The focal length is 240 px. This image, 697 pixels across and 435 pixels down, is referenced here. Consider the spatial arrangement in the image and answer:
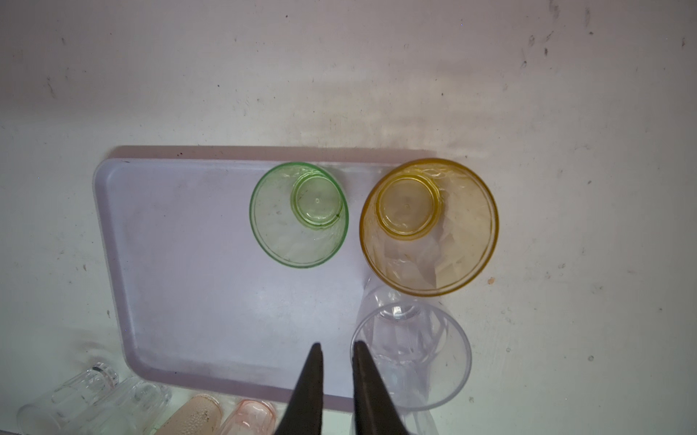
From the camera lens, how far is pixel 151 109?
260mm

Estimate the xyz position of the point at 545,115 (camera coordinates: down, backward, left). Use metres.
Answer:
(-0.082, -0.211, -0.183)

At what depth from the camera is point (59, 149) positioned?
286 mm

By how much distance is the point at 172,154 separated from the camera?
0.266 meters

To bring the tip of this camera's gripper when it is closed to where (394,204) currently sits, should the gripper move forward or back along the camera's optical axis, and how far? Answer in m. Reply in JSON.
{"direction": "forward", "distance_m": 0.144}

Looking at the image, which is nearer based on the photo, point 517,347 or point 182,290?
point 517,347

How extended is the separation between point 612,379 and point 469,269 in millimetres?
247

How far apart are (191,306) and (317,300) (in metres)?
0.159

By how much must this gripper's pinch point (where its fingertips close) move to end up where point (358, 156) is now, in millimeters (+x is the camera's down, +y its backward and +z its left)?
(-105, -145, -24)

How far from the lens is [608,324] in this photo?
238 millimetres

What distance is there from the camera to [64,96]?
10.69 inches

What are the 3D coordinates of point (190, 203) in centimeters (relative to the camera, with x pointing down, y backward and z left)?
(-1.3, -27.2, 16.0)

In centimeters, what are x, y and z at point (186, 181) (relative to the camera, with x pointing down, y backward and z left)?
(-3.6, -26.8, 16.2)

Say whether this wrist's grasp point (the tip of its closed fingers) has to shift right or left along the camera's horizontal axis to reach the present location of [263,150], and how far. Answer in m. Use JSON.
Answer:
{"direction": "left", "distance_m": 0.072}

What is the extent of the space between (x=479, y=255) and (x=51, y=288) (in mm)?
513

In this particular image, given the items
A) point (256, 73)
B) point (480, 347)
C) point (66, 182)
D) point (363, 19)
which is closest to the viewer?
point (363, 19)

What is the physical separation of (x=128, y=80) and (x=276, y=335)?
1.012 ft

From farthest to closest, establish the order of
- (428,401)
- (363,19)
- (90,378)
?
(90,378)
(363,19)
(428,401)

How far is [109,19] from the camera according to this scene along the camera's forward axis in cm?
24.7

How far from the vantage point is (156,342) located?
320mm

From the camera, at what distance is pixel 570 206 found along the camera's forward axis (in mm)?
222

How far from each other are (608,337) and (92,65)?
59.1 cm

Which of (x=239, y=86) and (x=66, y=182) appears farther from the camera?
(x=66, y=182)

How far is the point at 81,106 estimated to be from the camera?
0.887 feet

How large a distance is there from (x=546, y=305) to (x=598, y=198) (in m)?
0.104

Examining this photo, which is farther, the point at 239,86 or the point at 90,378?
the point at 90,378

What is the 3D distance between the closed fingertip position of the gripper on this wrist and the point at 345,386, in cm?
24.4
